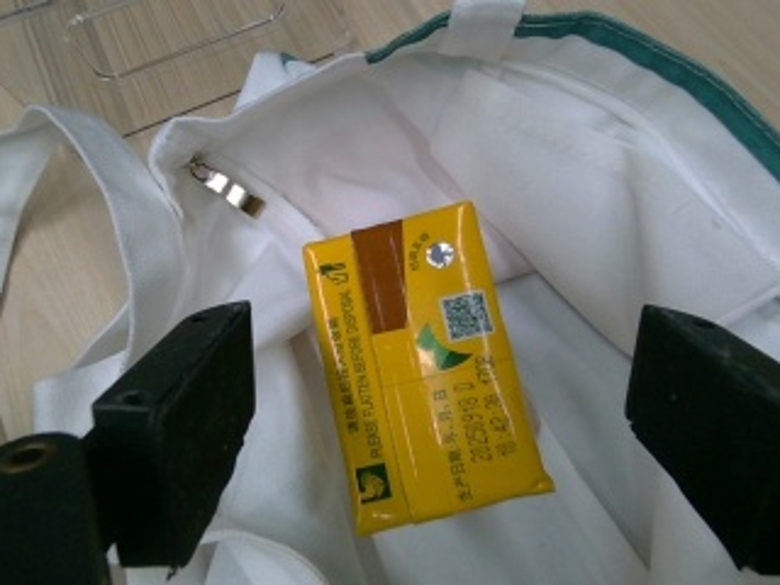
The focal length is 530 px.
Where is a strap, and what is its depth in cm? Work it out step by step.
Location: (488, 42)
Opposite edges: (447, 30), (513, 30)
Span in pixels = 513 − 447 = 66 px
Physical span ≈ 2.3 cm
Distance from the camera = focal length × physical span ÷ span in pixels = 530 × 2.3 ÷ 66 = 18.5 cm
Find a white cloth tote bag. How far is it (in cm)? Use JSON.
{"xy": [542, 115], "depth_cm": 20.2}
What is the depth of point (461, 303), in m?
0.112
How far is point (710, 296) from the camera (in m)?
0.162
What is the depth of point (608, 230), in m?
0.198
